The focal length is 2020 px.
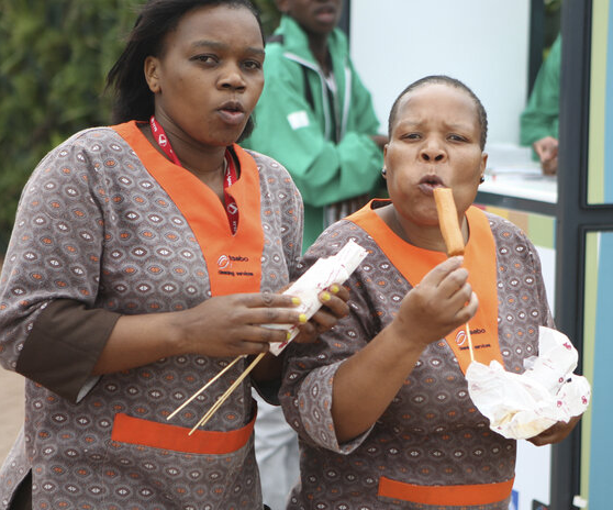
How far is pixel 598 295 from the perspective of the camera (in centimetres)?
671

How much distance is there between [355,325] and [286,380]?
0.19 meters

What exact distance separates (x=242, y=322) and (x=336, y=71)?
5.21 metres

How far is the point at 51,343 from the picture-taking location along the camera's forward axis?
3887 millimetres

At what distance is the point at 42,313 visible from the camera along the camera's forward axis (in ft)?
12.7

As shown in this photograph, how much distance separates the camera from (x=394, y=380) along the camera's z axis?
3822 mm

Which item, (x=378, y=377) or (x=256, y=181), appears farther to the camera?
(x=256, y=181)

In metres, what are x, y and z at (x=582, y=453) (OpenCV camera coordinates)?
(0.93, 0.67, 6.79)

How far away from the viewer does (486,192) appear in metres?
8.04

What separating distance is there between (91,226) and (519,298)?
1.04 meters

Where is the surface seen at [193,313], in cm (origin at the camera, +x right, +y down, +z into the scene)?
(-22, 11, 389)

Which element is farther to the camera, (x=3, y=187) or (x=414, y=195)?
(x=3, y=187)

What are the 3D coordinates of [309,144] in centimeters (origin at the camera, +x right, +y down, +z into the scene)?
(1, -44, 811)

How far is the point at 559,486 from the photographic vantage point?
679 cm

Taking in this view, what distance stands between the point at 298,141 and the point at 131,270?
4.13 metres

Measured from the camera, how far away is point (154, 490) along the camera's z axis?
4.18 metres

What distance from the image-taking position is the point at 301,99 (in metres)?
8.20

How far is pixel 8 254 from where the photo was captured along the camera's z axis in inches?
157

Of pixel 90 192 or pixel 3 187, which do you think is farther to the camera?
pixel 3 187

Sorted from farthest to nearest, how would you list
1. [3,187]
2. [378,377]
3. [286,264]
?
[3,187] → [286,264] → [378,377]

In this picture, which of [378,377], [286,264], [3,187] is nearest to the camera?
[378,377]

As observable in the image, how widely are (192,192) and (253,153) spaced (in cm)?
64

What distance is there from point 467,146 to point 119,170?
73 cm
